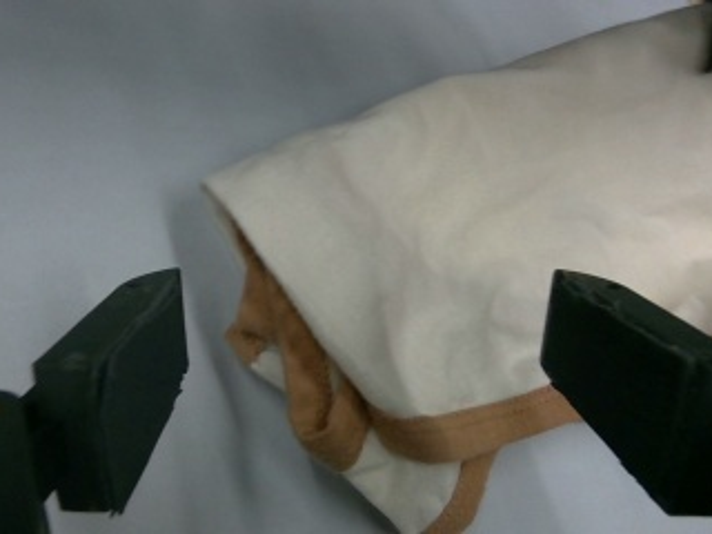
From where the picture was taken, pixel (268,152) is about 16 cm away.
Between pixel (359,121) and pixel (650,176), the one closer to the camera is pixel (359,121).
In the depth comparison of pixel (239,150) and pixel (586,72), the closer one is pixel (239,150).
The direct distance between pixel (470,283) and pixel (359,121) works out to 7 cm.
